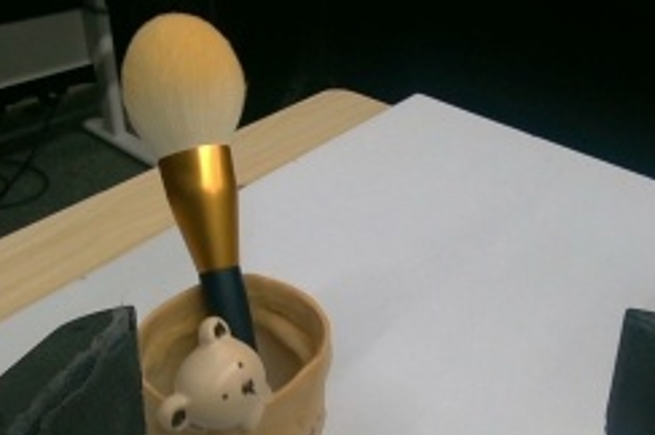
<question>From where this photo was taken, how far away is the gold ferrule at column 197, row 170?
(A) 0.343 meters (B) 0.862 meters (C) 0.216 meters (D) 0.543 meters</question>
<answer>(C)</answer>
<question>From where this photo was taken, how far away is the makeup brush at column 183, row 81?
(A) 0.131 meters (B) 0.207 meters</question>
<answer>(B)</answer>
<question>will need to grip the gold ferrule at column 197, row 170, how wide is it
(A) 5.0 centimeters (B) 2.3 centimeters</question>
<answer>(B)</answer>
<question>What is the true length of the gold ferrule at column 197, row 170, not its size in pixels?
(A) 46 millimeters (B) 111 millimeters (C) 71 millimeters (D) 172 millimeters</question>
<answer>(A)</answer>
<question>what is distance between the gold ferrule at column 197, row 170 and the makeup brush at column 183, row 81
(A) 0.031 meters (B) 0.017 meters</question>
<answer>(A)</answer>
